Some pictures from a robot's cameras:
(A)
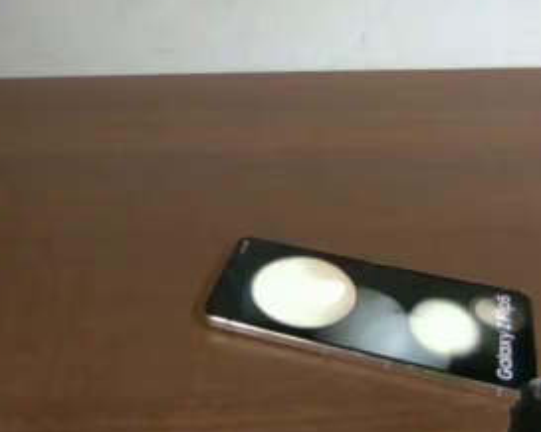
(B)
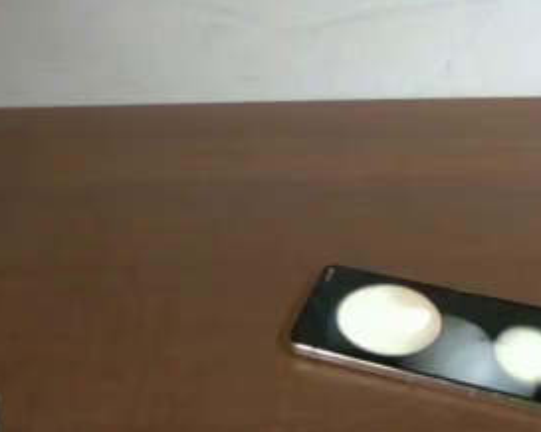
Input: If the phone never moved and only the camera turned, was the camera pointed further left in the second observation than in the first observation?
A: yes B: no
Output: A
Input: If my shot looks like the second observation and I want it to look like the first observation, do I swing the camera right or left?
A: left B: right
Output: B
